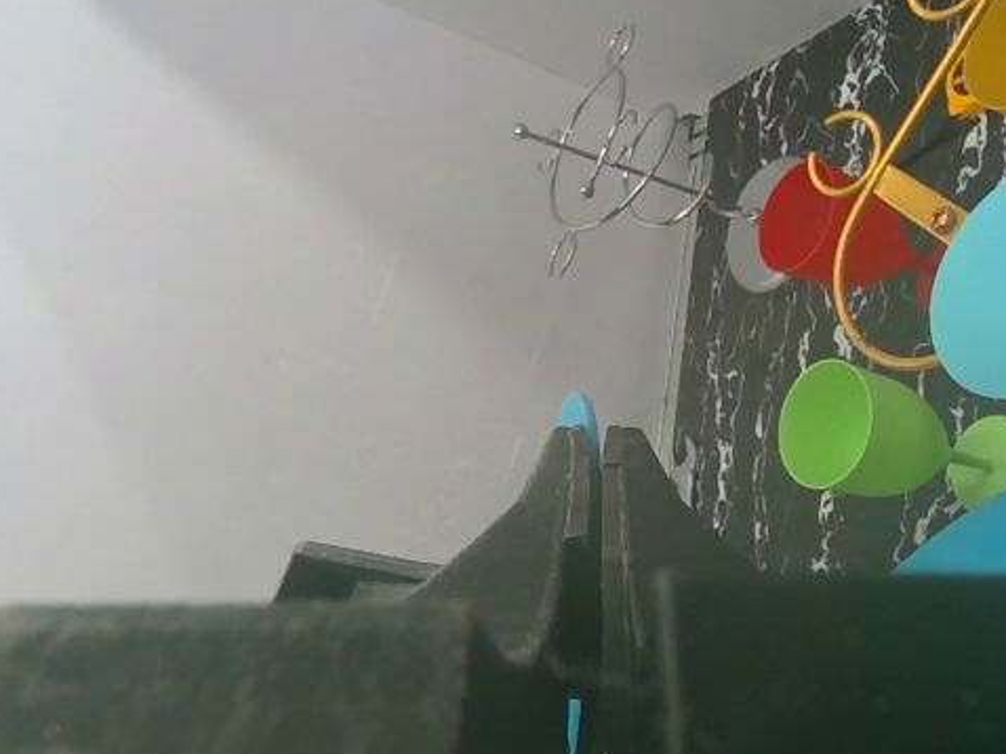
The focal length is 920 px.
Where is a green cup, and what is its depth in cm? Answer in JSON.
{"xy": [876, 451], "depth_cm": 54.4}
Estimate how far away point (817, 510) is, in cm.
79.5
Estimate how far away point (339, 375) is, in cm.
93.8
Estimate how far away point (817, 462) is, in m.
0.60
